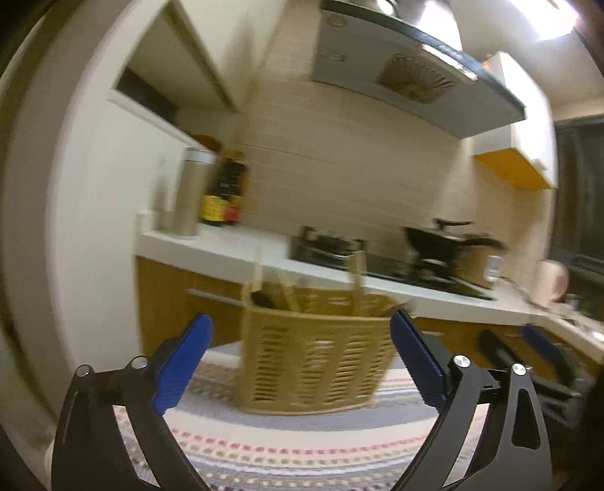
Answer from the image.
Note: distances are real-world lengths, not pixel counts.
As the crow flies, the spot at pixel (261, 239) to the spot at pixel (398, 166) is 75.0 centimeters.
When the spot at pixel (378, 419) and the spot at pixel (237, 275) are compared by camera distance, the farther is the spot at pixel (237, 275).
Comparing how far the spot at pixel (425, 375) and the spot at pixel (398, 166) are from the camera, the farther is the spot at pixel (398, 166).
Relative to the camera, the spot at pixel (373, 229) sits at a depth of 104.5 centimeters.
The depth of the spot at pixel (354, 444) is 18.9 centimeters.
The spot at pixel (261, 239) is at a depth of 72.0 centimeters.
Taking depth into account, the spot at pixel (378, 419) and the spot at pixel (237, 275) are 35.1 centimeters apart.
